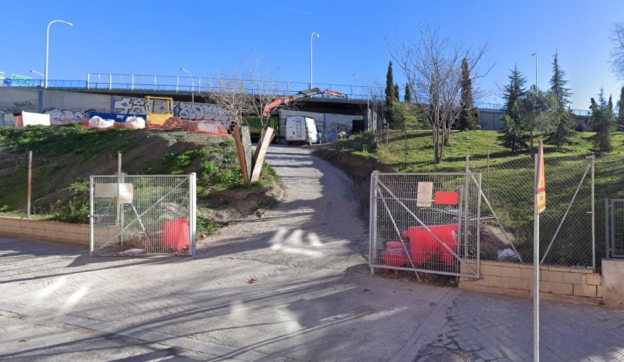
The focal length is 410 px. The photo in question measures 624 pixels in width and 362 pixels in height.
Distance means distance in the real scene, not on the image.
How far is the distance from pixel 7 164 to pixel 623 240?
2528 centimetres

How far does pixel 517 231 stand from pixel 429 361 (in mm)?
4569

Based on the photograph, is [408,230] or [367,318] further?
[408,230]

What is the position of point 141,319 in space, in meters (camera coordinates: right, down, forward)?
(-2.31, 1.89, 5.61)

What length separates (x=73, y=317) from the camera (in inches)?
228

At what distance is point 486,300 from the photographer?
6023 mm

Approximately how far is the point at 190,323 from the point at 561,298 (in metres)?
5.19

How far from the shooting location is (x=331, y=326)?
17.1 feet

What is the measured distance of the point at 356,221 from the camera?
11.1m

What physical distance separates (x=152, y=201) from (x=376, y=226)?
5160mm

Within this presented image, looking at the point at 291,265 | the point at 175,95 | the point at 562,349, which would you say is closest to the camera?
the point at 562,349

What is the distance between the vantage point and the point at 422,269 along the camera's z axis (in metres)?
6.95

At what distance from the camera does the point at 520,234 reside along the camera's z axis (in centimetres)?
771

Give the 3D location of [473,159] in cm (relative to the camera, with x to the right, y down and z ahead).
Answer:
(658, -89, 1681)

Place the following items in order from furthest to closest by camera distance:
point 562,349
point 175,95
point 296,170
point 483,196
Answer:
point 175,95 → point 296,170 → point 483,196 → point 562,349

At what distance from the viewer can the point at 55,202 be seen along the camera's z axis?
13.7 metres

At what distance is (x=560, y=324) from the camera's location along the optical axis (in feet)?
16.8

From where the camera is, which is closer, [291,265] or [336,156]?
[291,265]

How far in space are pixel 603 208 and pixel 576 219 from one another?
122 centimetres

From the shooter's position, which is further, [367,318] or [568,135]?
[568,135]

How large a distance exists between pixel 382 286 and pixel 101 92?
49.2 metres

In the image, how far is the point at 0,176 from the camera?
19469 millimetres

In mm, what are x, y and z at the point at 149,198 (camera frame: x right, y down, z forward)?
(-3673, 397, 9344)
